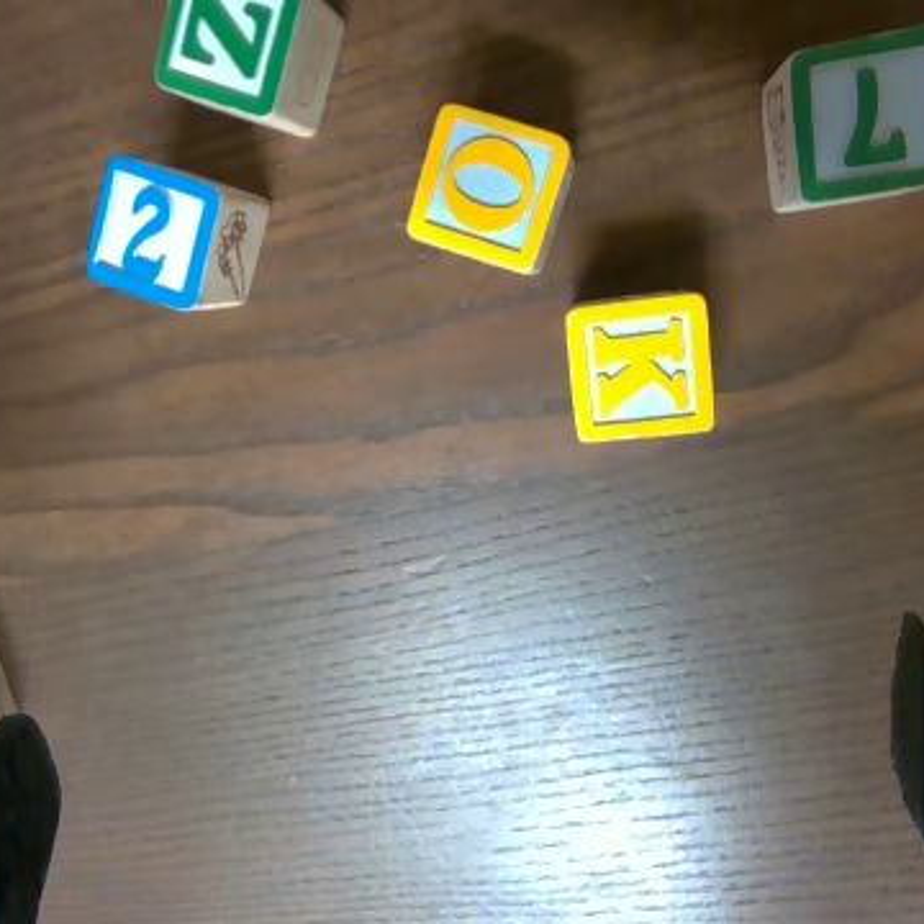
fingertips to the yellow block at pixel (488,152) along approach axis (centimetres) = 12
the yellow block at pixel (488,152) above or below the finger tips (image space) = above
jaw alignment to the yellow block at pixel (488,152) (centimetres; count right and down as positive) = (1, -6)
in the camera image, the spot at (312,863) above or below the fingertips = below
